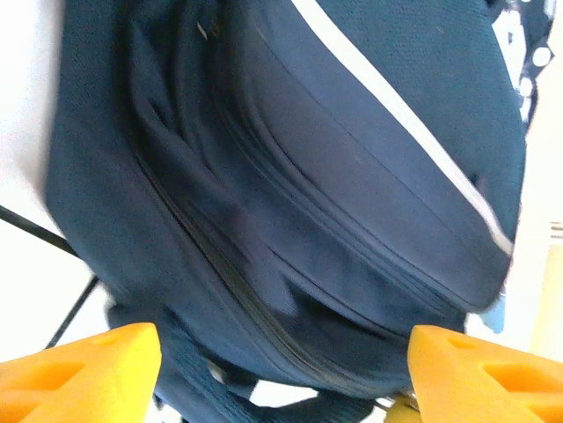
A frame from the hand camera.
Find the distance between point (x=21, y=285) and the camera. (in centimetres) Answer: 12.5 centimeters
Find the distance between the bag near (x=309, y=175) and the camera. (in centimetres) Answer: 13.1 centimeters
Find the distance between point (x=412, y=228) and the camera. (in centimetres) Answer: 16.3 centimeters
Find the distance between point (x=559, y=207) and the camera. (in centimetres) Answer: 75.1 centimeters
Find the distance between point (x=26, y=23) and the camera. (in centimetres) Answer: 12.2 centimeters
Find the distance between point (x=182, y=43) and the camera. (in centimetres) Answer: 12.8 centimeters
Depth reading at point (x=497, y=77) (centimetres)? Answer: 21.0 centimeters
